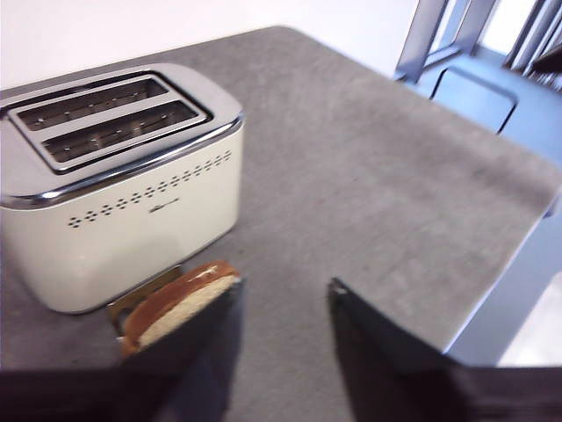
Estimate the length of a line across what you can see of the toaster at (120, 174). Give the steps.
Physical span ~ 22.5 cm
Edges: (99, 75), (144, 280)
Span in the image = sqrt((144 - 99)**2 + (280 - 75)**2) = 210 px
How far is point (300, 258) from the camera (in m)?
0.53
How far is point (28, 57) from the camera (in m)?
0.70
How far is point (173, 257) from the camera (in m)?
0.46
